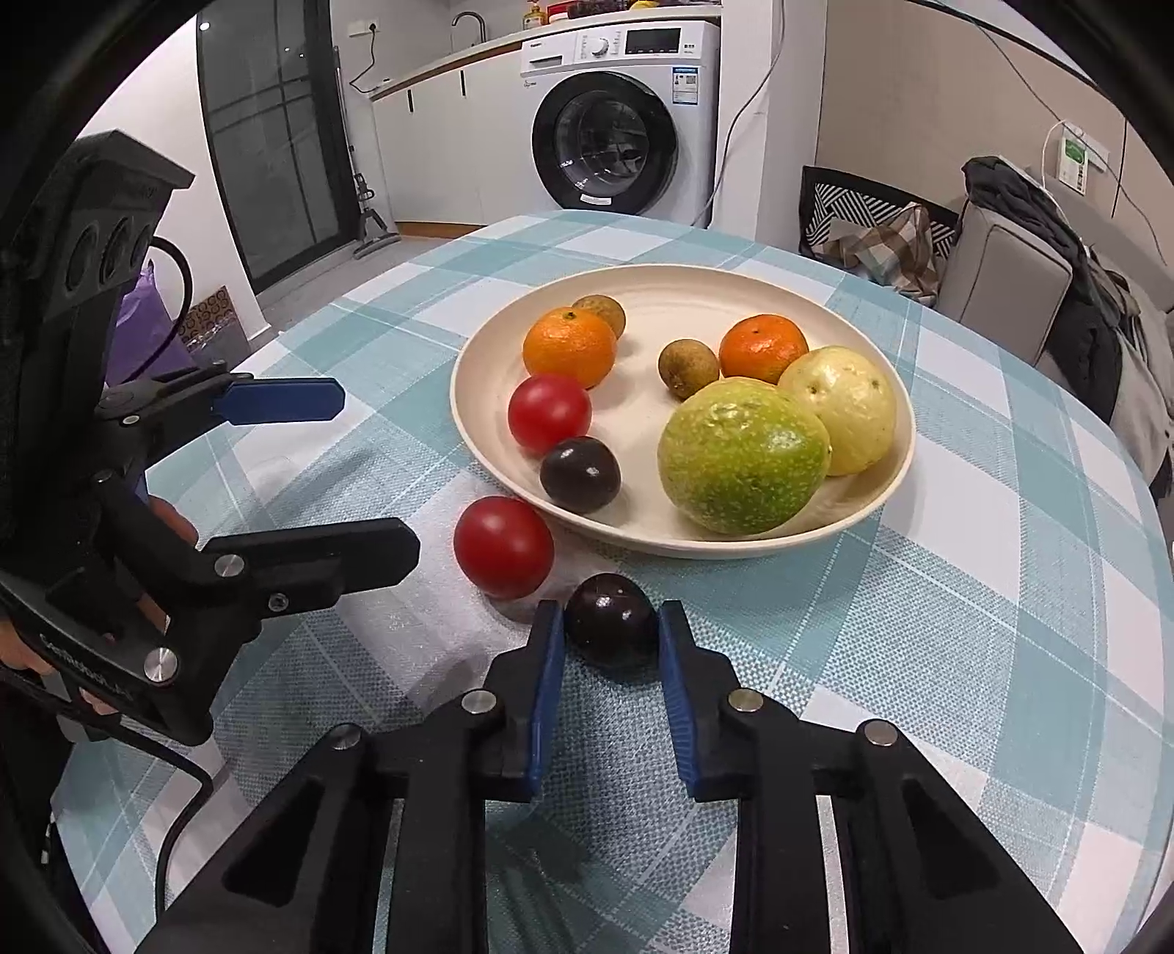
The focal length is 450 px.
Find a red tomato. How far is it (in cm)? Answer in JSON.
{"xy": [503, 544], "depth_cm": 12.3}
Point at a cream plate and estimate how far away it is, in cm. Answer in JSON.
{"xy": [670, 303], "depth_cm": 24.1}
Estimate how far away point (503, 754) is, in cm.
6.9
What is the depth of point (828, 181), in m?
1.025
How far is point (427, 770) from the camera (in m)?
0.059
